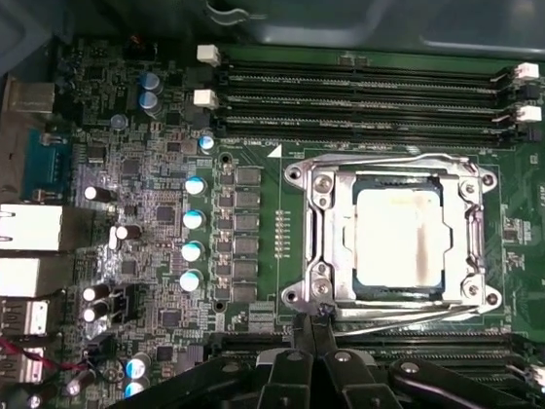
Q: If I poke the cpu on its left side, will it slide toward the centre of the photo?
A: no
Q: If the left and right halves of the photo were swapped, would the part of the green motherboard at pixel (152, 185) end up in the left half?
A: no
